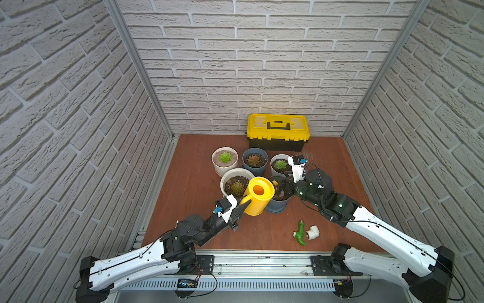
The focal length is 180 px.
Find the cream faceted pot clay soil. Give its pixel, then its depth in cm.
(224, 159), 95.2 cm
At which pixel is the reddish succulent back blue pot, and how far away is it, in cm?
(253, 160), 96.6 cm
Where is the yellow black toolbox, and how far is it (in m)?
(275, 132), 1.019 m
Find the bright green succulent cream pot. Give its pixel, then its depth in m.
(225, 157), 0.956 m
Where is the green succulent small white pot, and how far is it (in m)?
(280, 164), 0.951 m
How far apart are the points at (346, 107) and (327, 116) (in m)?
0.114
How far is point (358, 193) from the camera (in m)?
0.971
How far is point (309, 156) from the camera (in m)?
1.128
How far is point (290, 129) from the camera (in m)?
1.026
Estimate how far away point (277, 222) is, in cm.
87.2
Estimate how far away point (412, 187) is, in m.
0.754
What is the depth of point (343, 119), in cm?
115.7
